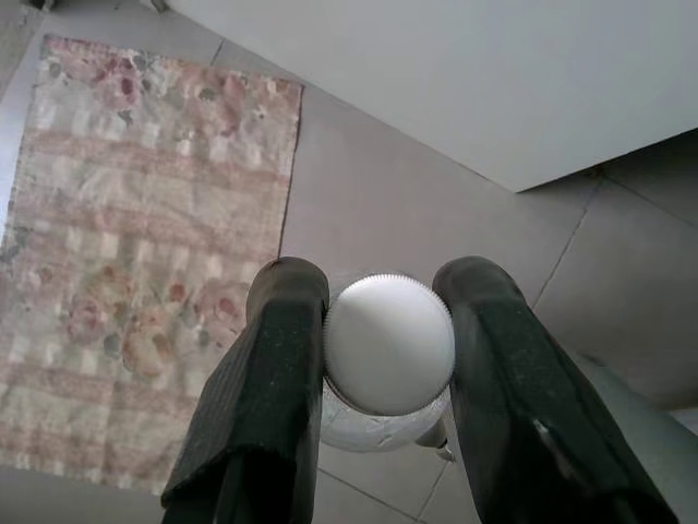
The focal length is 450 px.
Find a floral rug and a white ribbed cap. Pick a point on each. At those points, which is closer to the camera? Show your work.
Floral rug: pixel (141, 219), depth: about 62.8 cm
White ribbed cap: pixel (388, 340), depth: about 8.1 cm
Compare the depths: 8.1 < 62.8
Closer: white ribbed cap
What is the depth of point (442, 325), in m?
0.082
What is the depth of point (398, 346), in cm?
8.0
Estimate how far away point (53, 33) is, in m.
0.610
